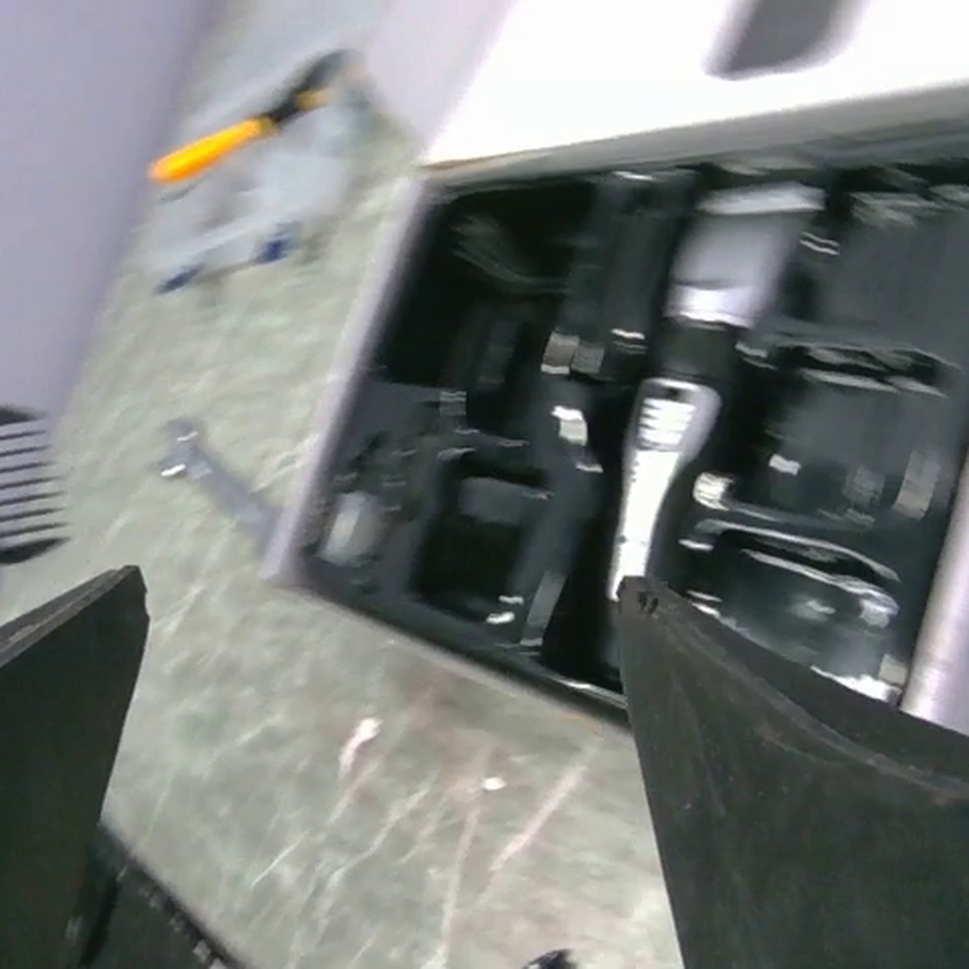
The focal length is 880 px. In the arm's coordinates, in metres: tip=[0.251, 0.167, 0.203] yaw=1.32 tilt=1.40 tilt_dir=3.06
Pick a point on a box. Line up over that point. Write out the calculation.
Box: pixel (766, 110)
Going straight down, the gripper lands at: (821, 738)
Error right in the picture ≈ 0.044 m (measured parallel to the ground, though from here the point appears left of the landing spot)
Error up in the picture ≈ 0.189 m
Picture right, in the arm's axes = (cos(yaw), sin(yaw)) = (cos(1.32), sin(1.32)) = (0.248, 0.969)
Picture up, in the arm's axes = (-sin(yaw), cos(yaw)) = (-0.969, 0.248)
Move = error right × picture right + error up × picture up = 0.044 × (0.248, 0.969) + 0.189 × (-0.969, 0.248) = (-0.172, 0.090) m
Target = tip + move = (0.251, 0.167) + (-0.172, 0.090) = (0.079, 0.257) m
Length of the move = √((-0.172)² + 0.090²) = 0.194 m
Already lined up (within 0.02 m)? 0.194 ≥ 0.02, so no
